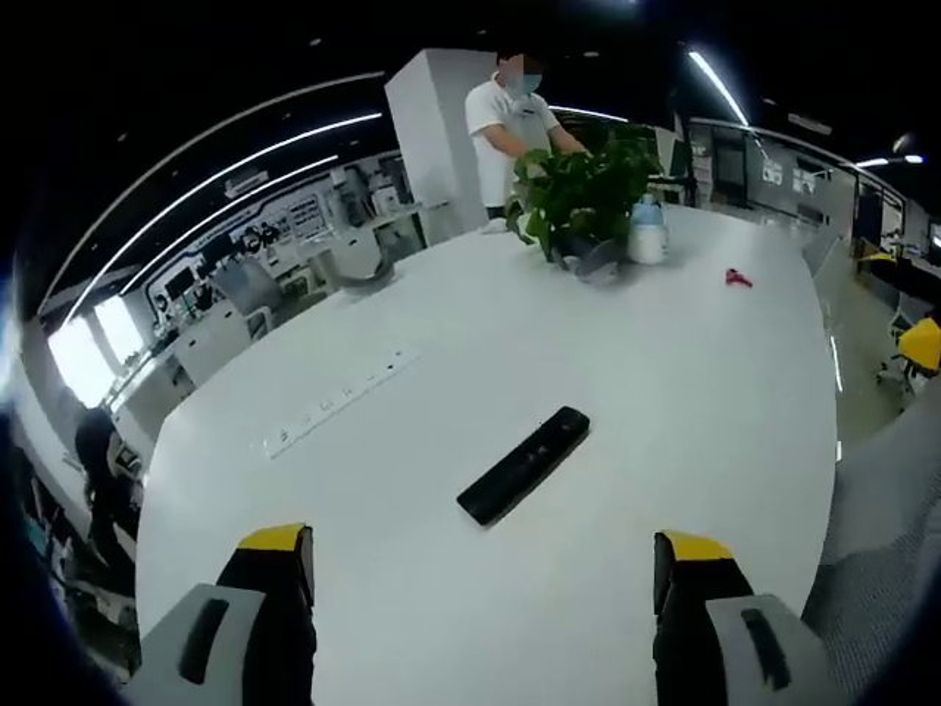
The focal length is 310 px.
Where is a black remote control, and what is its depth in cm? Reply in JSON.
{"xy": [524, 464], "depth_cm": 27.6}
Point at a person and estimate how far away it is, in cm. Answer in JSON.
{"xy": [516, 124], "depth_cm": 106.2}
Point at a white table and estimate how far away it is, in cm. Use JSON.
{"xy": [662, 368], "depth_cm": 34.8}
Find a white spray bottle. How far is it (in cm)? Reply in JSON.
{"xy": [649, 233], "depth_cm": 54.7}
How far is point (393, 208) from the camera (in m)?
2.790
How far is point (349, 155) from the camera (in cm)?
401.7
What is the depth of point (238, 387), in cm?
55.7
